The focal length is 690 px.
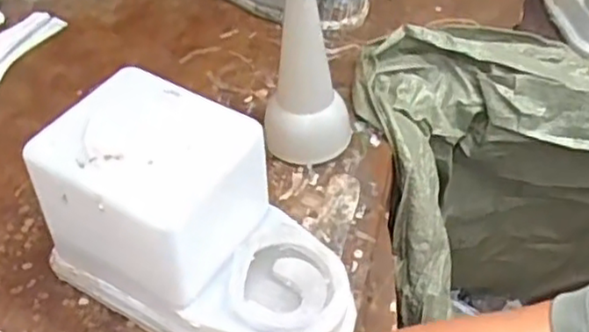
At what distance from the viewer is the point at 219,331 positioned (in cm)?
41.1

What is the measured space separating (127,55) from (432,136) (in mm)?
291

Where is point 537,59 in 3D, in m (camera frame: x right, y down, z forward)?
(0.222, -0.097, 0.630)

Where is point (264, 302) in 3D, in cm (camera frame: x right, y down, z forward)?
(-1.9, 8.6, 43.5)

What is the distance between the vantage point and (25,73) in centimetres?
63.0

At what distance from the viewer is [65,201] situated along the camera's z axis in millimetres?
409

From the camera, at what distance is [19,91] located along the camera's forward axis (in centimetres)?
61.5

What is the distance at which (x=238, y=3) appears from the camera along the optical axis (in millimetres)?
700

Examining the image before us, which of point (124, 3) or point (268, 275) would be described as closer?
point (268, 275)

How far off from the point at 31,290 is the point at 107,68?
23.1cm

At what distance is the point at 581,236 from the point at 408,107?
28.9cm

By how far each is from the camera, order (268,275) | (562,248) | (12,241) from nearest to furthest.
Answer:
(268,275) → (12,241) → (562,248)

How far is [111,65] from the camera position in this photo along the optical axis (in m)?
0.63

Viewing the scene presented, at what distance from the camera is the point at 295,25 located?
19.33 inches

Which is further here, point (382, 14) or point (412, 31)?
point (382, 14)

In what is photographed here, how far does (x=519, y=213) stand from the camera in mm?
737

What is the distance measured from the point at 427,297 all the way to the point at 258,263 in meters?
0.18

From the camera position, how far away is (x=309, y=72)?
50.9cm

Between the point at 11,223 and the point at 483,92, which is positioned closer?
the point at 11,223

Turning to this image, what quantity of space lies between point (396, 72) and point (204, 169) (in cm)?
26.5

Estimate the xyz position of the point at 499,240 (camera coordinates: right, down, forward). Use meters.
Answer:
(0.236, 0.085, 0.791)

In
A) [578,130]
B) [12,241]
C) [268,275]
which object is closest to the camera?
[268,275]

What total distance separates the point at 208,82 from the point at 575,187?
0.36 meters
